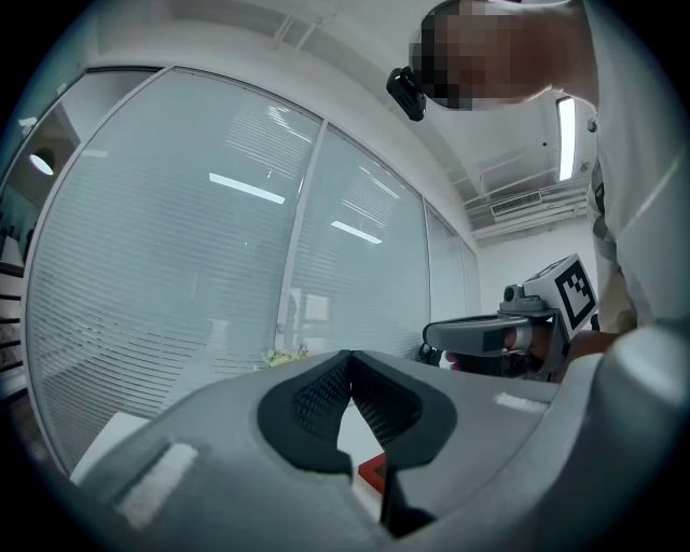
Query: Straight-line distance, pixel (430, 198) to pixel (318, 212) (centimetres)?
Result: Best guess: 146.1 centimetres.
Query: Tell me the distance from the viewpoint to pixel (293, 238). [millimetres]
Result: Close to 613 millimetres.
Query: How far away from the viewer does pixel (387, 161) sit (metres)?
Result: About 1.124 metres from the camera.
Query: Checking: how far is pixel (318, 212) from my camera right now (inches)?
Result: Roughly 27.7 inches from the viewpoint.
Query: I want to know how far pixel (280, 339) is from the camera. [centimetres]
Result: 51.8 centimetres.
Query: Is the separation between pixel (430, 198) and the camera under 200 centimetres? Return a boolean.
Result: True
